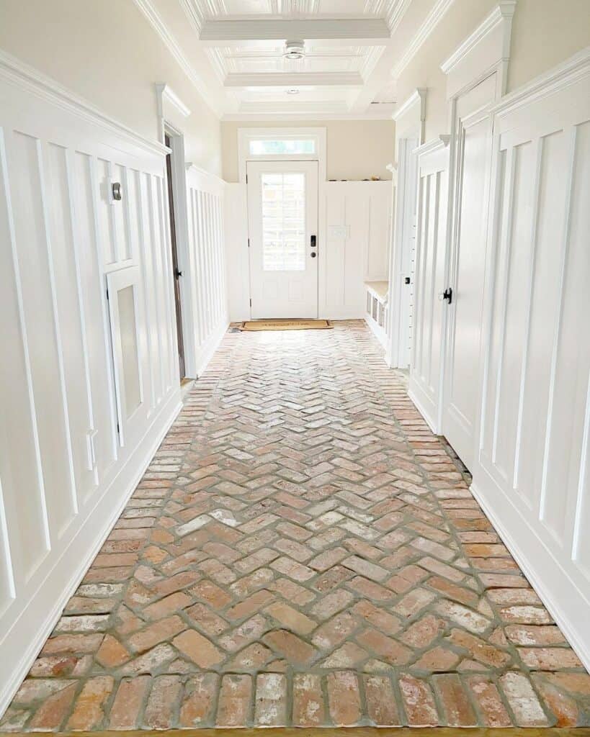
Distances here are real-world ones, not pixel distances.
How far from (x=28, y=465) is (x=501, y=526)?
79.0 inches

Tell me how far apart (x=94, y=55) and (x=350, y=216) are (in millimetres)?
5533

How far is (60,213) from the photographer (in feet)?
7.61

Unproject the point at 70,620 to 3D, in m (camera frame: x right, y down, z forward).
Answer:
(-0.82, 0.92, 2.20)

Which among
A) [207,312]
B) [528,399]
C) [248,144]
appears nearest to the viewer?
[528,399]

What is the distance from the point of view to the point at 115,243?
3.05 m

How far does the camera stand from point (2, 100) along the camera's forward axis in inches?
71.7

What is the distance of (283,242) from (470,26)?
506 cm

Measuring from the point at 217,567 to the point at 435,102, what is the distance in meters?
3.28

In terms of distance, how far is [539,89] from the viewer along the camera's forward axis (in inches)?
88.6

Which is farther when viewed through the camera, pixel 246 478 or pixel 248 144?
pixel 248 144

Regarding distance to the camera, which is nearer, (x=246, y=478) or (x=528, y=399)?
(x=528, y=399)

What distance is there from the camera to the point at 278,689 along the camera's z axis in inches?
73.5

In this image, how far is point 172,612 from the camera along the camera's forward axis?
2230 millimetres

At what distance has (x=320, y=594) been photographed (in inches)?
91.9

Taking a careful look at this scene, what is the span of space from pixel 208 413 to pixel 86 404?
6.34 feet

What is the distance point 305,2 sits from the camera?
4.04m

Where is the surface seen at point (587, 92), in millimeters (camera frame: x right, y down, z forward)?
(913, -863, 1890)

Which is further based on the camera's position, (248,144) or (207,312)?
(248,144)

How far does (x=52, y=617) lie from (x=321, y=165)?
6.87m

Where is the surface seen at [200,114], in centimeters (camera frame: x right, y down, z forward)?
(-94, -253, 601)

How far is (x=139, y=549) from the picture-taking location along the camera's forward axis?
8.79ft

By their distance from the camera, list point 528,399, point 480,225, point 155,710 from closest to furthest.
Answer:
point 155,710 → point 528,399 → point 480,225
